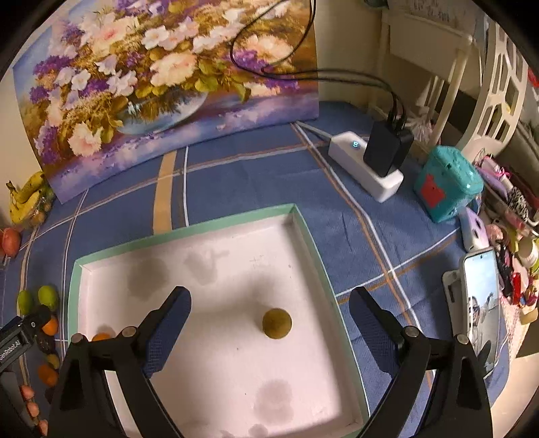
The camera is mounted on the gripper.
which is nearer, the small brownish-green round fruit or the green-rimmed white tray
A. the green-rimmed white tray
B. the small brownish-green round fruit
B
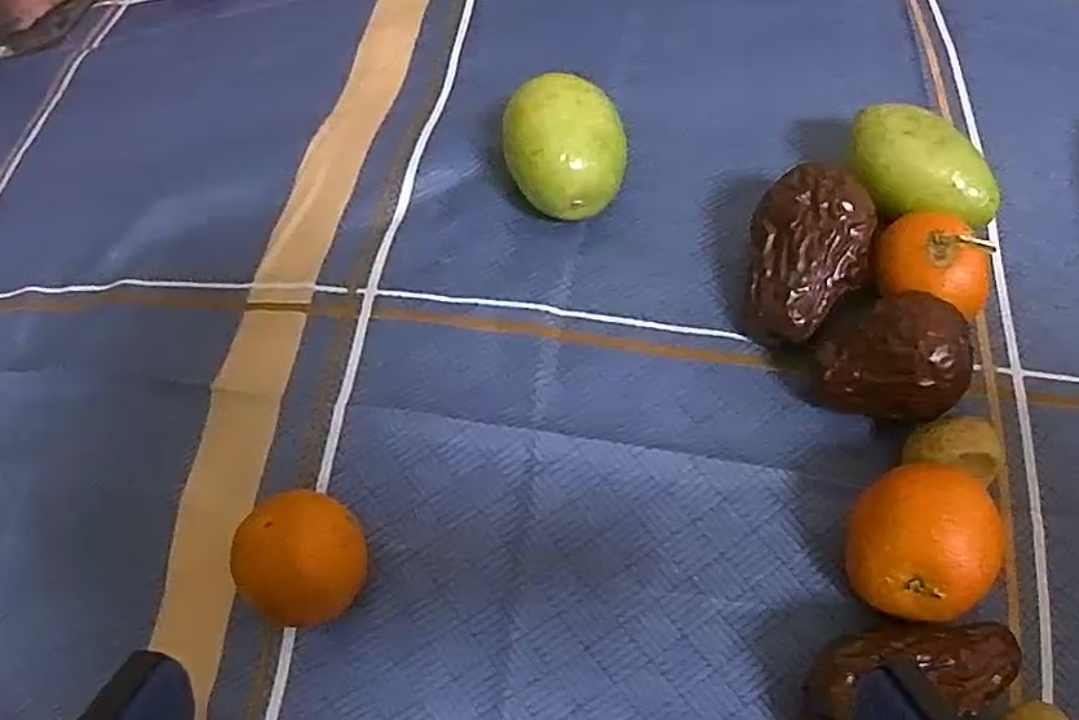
which is nearer, the green fruit or the lone orange
A. the green fruit
B. the lone orange
B
